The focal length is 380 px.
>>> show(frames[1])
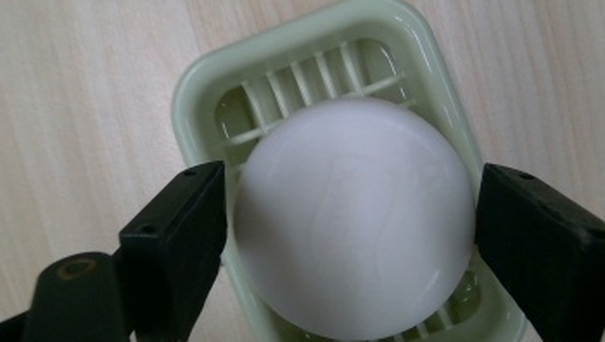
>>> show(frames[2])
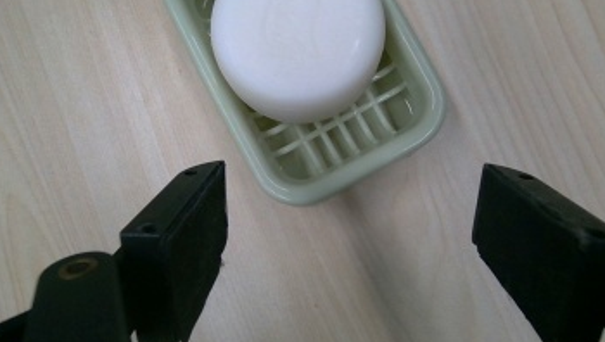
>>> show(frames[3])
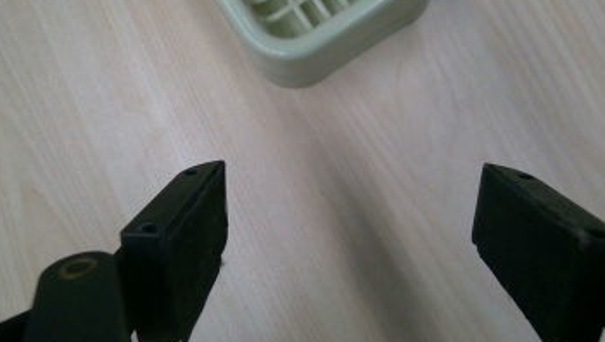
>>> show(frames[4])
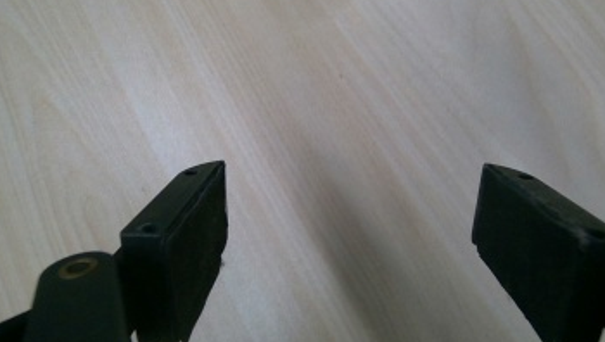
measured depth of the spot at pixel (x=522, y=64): 14.2 cm
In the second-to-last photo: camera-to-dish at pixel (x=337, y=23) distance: 13.0 cm
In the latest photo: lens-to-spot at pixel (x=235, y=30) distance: 15.8 cm
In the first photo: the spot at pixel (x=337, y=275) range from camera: 9.4 cm
